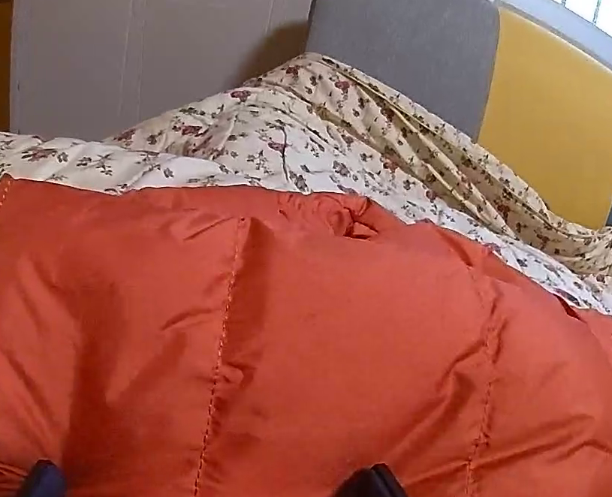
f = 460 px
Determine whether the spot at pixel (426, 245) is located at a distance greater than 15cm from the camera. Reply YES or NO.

YES

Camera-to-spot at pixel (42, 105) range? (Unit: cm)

Approx. 132.5cm

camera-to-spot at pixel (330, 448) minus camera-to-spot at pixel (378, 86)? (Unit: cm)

Approx. -77.5cm

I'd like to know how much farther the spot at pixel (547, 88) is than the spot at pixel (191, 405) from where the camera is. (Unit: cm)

Approx. 78.2cm

